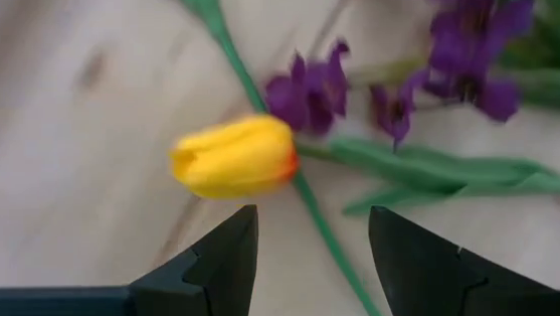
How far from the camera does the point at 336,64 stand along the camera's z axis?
14.3 centimetres

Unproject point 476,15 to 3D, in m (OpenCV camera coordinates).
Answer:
(0.088, -0.064, 0.144)

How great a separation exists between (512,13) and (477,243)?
10.5 cm

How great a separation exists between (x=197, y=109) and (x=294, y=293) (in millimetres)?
96

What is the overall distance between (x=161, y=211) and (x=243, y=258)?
8.0cm

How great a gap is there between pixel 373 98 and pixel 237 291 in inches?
4.26

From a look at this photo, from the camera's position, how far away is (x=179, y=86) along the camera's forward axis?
14.8 cm

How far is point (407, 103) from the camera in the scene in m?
0.147

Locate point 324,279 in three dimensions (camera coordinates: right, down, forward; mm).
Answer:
(21, 57, 150)

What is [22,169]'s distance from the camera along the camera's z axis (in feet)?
0.484

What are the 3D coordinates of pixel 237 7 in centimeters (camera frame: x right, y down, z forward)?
(-1.9, -6.9, 15.0)

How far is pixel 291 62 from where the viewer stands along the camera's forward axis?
0.149 metres

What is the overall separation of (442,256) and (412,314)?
0.018 meters

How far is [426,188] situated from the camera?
0.146 m

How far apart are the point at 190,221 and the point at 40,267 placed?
7.1 cm

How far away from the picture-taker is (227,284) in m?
0.069

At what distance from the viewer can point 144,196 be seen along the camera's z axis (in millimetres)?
148

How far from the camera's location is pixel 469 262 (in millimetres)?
66
